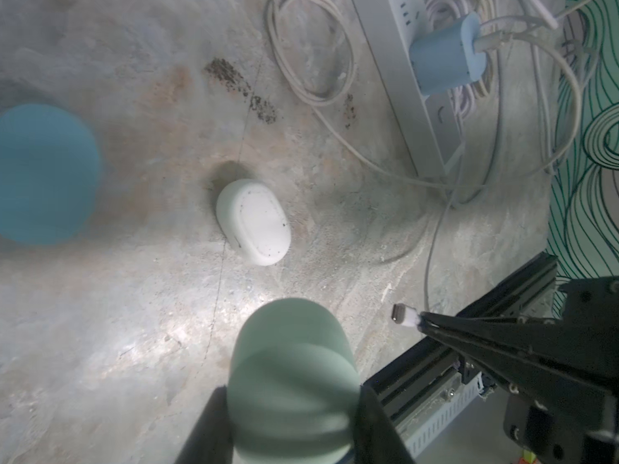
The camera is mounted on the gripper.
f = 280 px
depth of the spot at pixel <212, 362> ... 7.8 inches
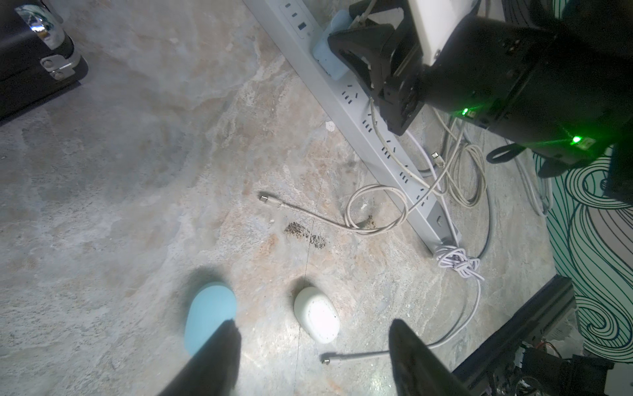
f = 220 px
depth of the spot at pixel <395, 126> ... 7.9 inches
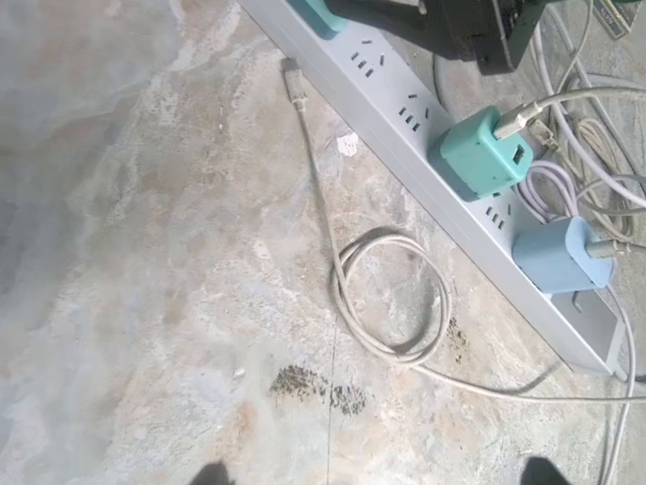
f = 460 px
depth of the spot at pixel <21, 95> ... 8.9 inches
